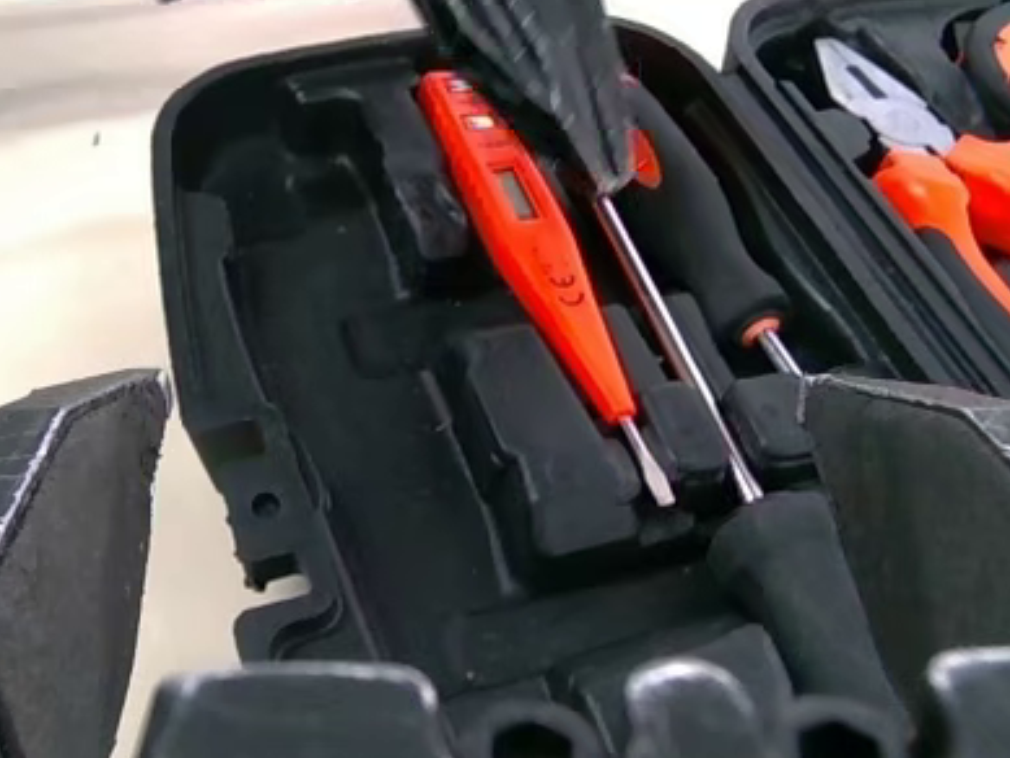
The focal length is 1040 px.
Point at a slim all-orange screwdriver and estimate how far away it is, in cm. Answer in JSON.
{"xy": [538, 260], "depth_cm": 21.7}
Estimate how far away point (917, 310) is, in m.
0.21
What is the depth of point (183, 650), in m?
0.18
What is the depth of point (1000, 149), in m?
0.25
